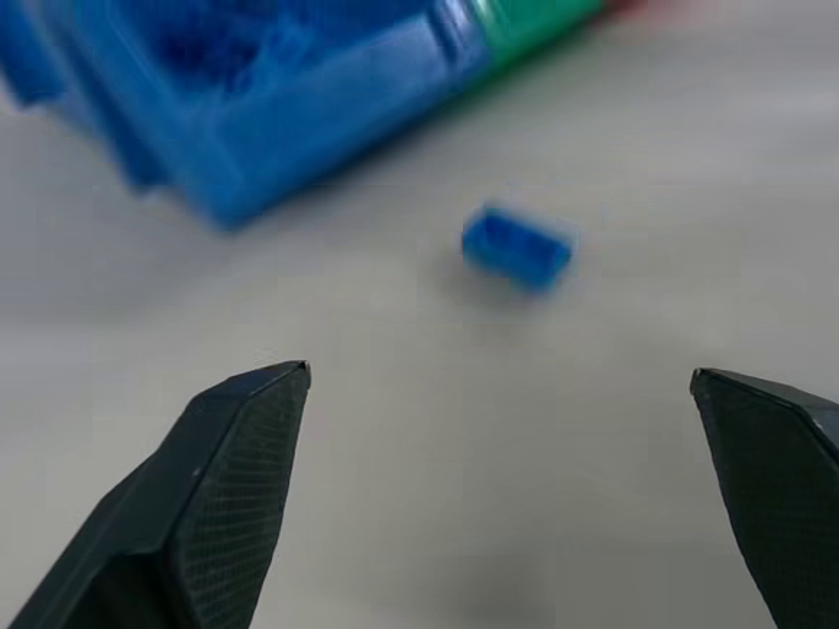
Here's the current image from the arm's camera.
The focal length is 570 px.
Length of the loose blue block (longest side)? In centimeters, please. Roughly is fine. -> My estimate is 3 cm.
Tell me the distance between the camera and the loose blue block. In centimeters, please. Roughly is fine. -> It's roughly 17 cm from the lens.
